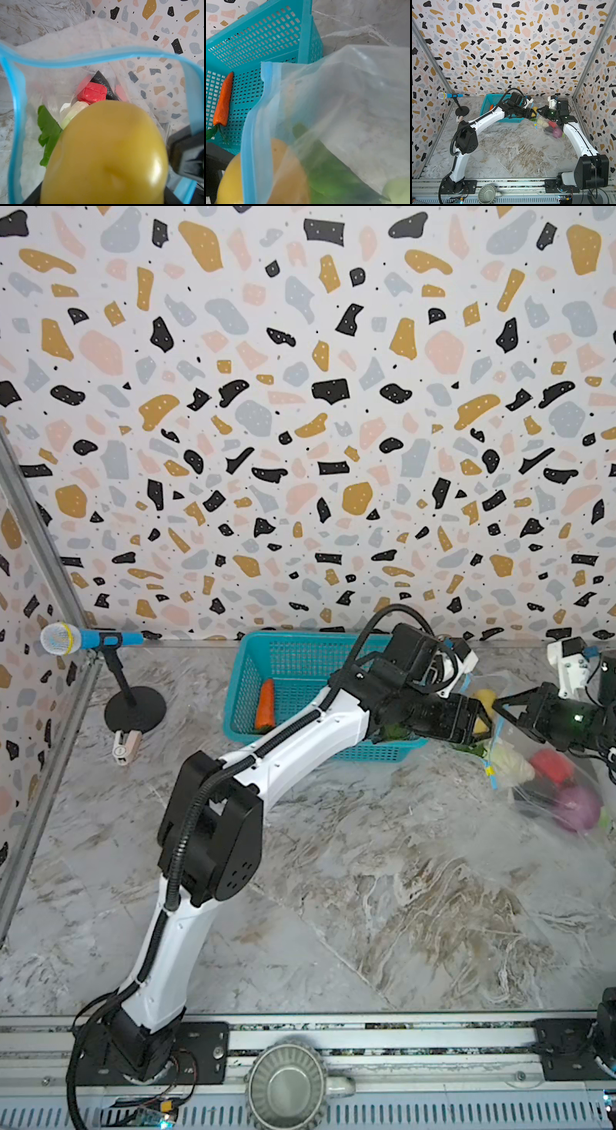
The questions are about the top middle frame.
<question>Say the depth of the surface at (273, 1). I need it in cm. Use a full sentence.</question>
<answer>Along the camera's viewing axis, the surface at (273, 1) is 34.5 cm out.</answer>
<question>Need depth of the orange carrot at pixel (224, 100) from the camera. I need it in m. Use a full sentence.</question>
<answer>The distance between the lens and the orange carrot at pixel (224, 100) is 0.489 m.</answer>
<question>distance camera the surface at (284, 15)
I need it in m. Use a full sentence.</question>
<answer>Seen from the camera, the surface at (284, 15) lies at a depth of 0.361 m.</answer>
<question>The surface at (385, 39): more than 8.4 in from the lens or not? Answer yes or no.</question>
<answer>yes</answer>
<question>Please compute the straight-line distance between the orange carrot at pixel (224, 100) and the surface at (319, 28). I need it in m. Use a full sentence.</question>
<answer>From the orange carrot at pixel (224, 100) to the surface at (319, 28) it is 0.264 m.</answer>
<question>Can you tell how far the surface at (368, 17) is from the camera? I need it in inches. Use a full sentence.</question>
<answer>The distance from the camera to the surface at (368, 17) is 14.5 in.</answer>
